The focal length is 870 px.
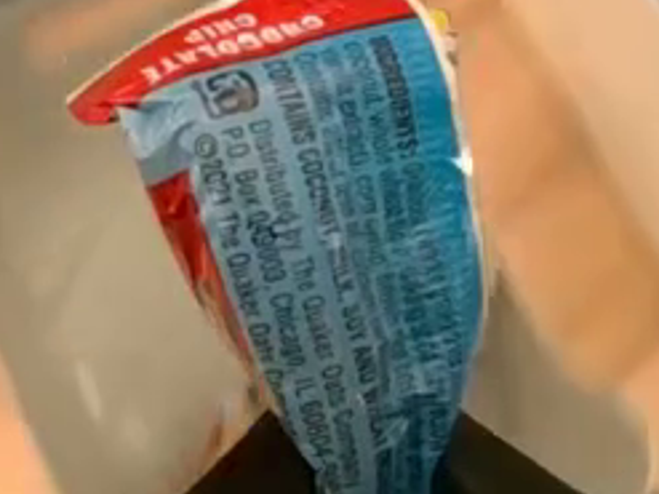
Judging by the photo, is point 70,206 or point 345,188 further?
point 70,206

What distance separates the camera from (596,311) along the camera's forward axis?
312 millimetres

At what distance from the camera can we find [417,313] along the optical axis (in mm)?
83

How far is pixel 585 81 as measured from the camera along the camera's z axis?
1.021 ft

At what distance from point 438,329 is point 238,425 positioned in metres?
0.204

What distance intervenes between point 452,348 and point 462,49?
0.266 meters

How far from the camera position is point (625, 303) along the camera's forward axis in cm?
31.5

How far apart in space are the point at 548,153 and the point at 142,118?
26.7 centimetres

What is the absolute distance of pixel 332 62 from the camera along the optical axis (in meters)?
0.080

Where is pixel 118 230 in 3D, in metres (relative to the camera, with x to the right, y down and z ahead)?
(-0.072, -0.005, 0.291)

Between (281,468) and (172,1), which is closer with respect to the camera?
(281,468)

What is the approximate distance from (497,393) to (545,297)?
4.8 cm

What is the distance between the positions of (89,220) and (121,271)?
21mm

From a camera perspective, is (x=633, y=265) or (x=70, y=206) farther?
(x=633, y=265)

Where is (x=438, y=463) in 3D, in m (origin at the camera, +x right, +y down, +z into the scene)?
(0.011, 0.021, 0.084)

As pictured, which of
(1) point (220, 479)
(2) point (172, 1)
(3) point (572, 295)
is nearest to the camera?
(1) point (220, 479)

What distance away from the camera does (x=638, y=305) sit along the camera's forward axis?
31.5 cm

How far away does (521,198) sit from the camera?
0.320m

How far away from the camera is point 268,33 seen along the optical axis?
0.082m

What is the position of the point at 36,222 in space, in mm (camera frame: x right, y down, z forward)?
(-99, -8, 288)

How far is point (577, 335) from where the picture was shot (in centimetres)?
30.9

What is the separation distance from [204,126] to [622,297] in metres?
0.266

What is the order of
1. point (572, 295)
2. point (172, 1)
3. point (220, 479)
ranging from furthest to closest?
point (572, 295) → point (172, 1) → point (220, 479)
